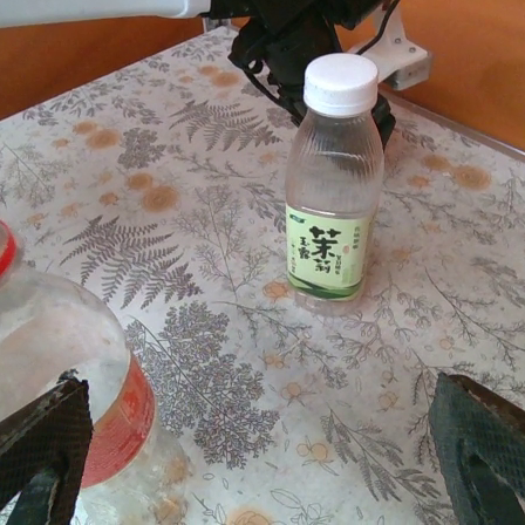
Suppose the picture is spun 180°: on which side of the short bottle at x=15, y=336 does the tall bottle at x=334, y=184 land, left or right?
Left

To set a block down between the tall bottle at x=334, y=184 and the short bottle at x=15, y=336 in the image, which side of the tall bottle at x=334, y=184 should it go on, right or left?
Left

Using a camera frame where z increases straight out from the lens, is the z value of the short bottle at x=15, y=336 smaller than that of the white cap at x=340, y=83?
Yes

Turn this photo upside down. Is the white cap at x=340, y=83 then to the left or right of the gripper?
Left

